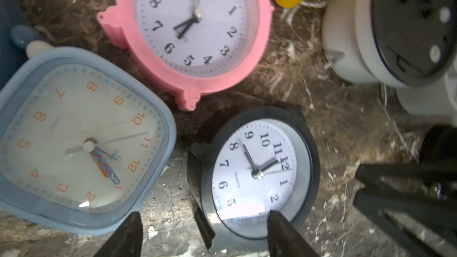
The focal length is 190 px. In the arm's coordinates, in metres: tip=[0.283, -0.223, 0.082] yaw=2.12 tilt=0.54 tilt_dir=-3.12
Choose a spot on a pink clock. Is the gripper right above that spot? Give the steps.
Pink clock: pixel (188, 18)
Where the gripper would land: (180, 177)
Gap right in the image ≈ 0.001 m
Gap up in the image ≈ 0.115 m
Image right, in the arm's axes = (cos(yaw), sin(yaw)) = (cos(2.12), sin(2.12)) = (-0.522, 0.853)
Image up, in the arm's axes = (-sin(yaw), cos(yaw)) = (-0.853, -0.522)
Move = gap right × image right + gap up × image up = 0.001 × (-0.522, 0.853) + 0.115 × (-0.853, -0.522) = (-0.099, -0.059) m
Target = tip + move = (0.283, -0.223) + (-0.099, -0.059) = (0.184, -0.282) m
Distance to move = √((-0.099)² + (-0.059)²) = 0.115 m
Lined up (within 0.02 m)? 0.115 ≥ 0.02, so no
